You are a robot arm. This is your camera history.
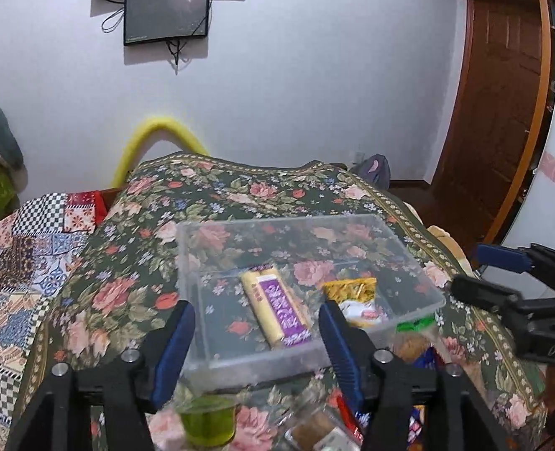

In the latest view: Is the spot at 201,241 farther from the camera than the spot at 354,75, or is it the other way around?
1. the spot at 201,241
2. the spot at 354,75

2.

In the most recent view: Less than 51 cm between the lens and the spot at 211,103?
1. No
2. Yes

1.

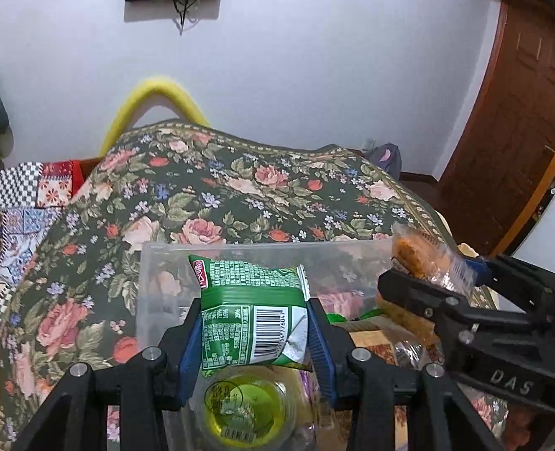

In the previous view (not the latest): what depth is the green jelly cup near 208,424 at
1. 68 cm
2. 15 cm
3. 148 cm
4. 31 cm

2.

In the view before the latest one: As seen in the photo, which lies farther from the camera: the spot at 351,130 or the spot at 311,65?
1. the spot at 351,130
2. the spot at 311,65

1.

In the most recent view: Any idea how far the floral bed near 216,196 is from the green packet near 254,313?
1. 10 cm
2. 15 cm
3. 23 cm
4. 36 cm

3.

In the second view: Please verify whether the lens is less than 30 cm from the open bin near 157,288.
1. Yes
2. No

1.

